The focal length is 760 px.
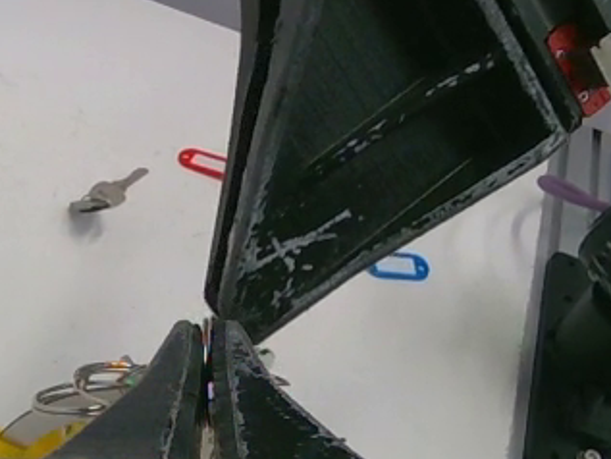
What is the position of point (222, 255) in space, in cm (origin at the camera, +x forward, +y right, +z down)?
(16.9, -1.9, 0.6)

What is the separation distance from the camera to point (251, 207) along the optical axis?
160mm

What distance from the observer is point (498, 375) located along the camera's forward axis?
0.520 meters

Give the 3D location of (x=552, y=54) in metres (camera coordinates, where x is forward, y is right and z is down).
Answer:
(0.161, 0.049, -0.035)

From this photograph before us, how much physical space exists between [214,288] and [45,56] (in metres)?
0.538

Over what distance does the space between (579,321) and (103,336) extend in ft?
0.998

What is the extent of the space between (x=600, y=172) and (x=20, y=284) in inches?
20.67

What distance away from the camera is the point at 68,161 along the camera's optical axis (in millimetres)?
556

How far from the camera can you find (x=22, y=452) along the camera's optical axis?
15.39 inches

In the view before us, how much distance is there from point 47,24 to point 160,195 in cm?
23.9

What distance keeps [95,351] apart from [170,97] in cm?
26.8

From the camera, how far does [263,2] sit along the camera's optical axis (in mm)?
176

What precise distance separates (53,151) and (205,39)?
0.722 ft

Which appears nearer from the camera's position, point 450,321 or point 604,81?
point 604,81

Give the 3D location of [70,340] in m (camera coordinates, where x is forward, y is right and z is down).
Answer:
(0.450, -0.144, 0.068)

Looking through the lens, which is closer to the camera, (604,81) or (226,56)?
(604,81)

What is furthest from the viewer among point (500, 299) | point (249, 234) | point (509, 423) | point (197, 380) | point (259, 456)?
point (500, 299)

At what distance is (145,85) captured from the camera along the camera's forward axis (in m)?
0.643

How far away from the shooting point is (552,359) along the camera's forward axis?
20.83 inches

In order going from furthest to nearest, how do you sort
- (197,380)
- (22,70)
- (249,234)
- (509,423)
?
(22,70) > (509,423) > (249,234) > (197,380)

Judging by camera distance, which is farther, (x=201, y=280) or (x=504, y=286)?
(x=504, y=286)

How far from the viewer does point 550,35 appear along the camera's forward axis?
16.1 cm

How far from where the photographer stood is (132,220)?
0.530 meters
